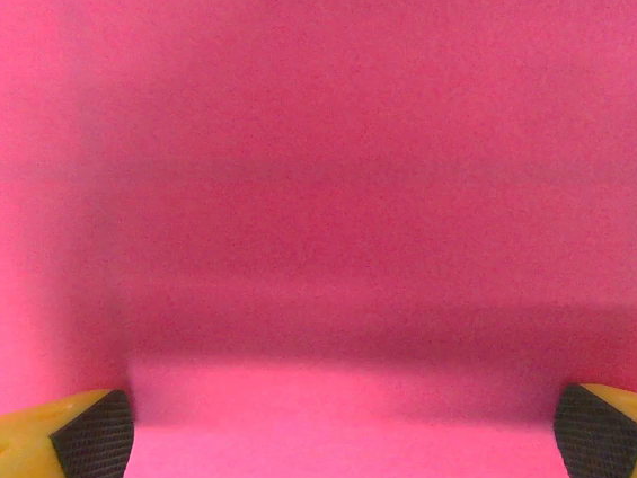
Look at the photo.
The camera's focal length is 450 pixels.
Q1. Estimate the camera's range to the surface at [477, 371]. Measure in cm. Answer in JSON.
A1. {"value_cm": 9.1}

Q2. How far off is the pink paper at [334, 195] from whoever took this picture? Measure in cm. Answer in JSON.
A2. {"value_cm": 8.3}

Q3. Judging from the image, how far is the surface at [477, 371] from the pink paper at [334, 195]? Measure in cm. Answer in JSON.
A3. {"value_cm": 4.7}

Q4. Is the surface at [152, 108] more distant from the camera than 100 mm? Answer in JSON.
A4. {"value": false}

